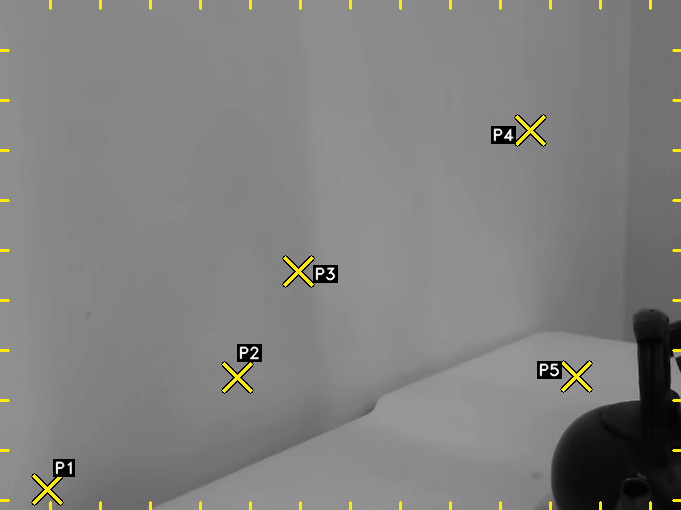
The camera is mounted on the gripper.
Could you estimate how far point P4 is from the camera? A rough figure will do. 87 cm
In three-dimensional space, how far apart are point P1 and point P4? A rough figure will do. 71 cm
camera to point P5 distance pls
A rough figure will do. 77 cm
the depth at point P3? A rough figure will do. 62 cm
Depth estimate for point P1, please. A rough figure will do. 48 cm
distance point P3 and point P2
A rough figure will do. 11 cm
